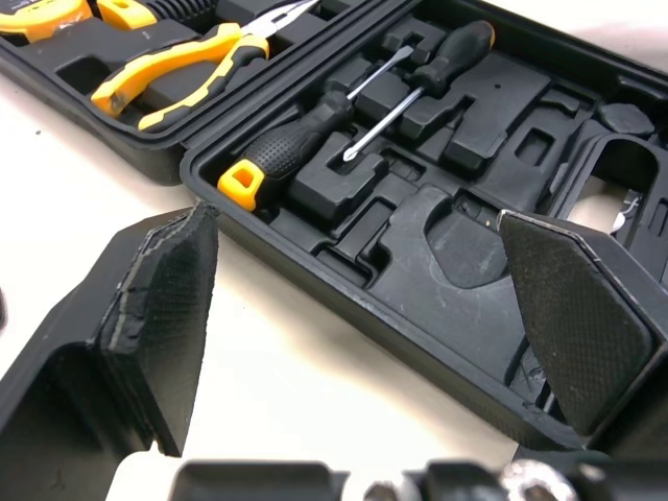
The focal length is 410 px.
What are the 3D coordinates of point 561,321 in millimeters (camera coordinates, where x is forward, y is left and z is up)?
(76, -43, -14)

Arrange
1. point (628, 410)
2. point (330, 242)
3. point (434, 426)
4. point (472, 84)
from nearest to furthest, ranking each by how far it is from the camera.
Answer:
point (628, 410) < point (434, 426) < point (330, 242) < point (472, 84)

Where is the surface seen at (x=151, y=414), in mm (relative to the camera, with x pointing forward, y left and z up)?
(62, 28, -26)

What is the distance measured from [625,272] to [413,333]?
85 mm

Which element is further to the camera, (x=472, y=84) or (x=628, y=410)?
(x=472, y=84)

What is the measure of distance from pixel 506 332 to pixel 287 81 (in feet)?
0.526

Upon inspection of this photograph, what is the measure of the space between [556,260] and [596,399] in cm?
2.5

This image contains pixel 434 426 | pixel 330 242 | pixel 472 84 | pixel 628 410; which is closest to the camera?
pixel 628 410

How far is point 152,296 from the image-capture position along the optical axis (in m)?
0.061

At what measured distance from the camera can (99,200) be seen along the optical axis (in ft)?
0.692

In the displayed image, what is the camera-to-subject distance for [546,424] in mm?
129

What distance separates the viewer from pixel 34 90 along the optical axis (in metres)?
0.239

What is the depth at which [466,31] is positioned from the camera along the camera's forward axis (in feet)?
0.814

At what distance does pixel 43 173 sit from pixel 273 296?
150mm

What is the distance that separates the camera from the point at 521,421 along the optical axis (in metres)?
0.130

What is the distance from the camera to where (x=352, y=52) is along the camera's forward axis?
236 mm

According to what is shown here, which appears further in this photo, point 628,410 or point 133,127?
point 133,127

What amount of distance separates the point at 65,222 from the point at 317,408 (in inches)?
6.07

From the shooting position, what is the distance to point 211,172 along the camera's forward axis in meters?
0.186

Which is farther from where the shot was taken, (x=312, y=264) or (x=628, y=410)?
(x=312, y=264)

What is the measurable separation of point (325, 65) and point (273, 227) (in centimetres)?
10.4

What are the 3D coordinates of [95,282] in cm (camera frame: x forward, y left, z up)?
(6.2, 3.6, -0.5)

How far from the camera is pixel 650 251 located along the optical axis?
0.167 m
